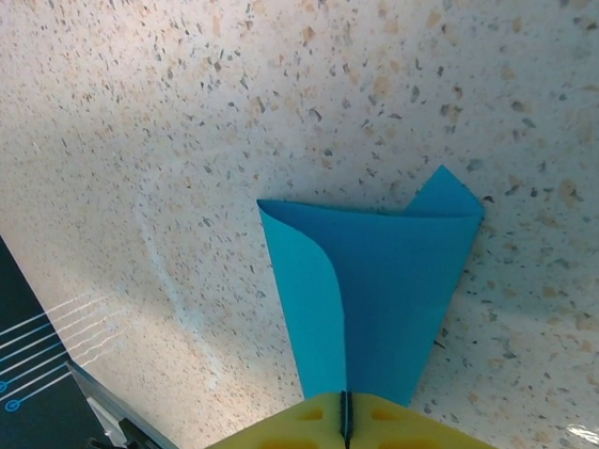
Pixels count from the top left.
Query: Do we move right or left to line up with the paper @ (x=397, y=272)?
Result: right
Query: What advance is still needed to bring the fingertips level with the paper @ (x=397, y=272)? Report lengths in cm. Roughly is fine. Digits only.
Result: 2
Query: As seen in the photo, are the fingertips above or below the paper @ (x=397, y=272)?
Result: below
